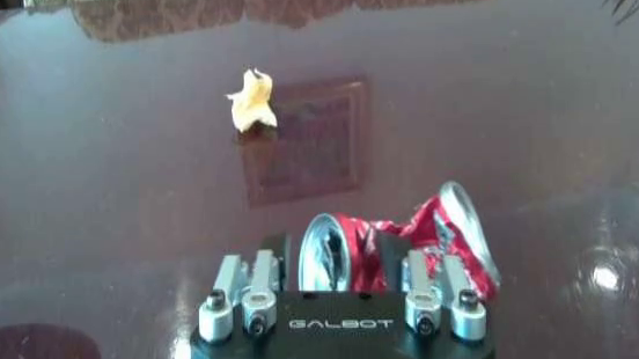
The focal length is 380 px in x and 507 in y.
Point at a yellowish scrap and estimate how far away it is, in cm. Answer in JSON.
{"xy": [251, 102], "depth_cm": 39.7}
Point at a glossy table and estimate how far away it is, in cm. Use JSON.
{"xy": [109, 190], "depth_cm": 34.6}
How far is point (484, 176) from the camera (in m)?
0.336
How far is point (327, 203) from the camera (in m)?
0.324
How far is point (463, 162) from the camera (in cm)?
35.1
